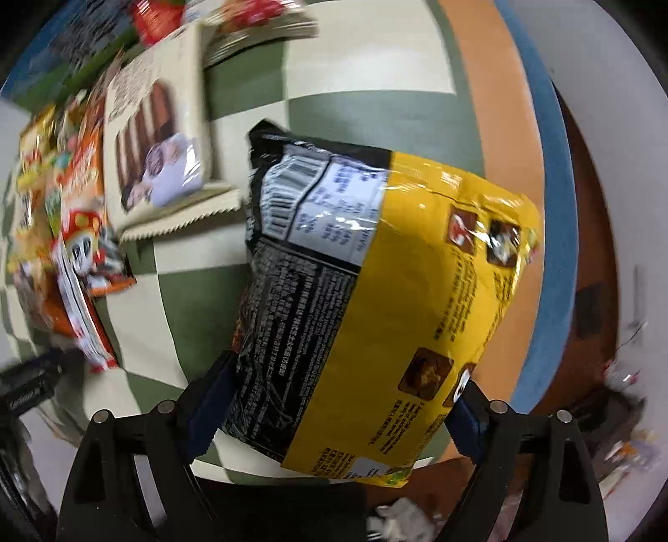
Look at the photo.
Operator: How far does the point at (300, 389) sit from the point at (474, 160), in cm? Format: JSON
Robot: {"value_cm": 11.2}
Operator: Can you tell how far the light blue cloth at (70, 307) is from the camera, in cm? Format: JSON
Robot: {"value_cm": null}
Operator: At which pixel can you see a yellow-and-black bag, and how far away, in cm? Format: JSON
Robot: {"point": [375, 292], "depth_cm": 6.8}
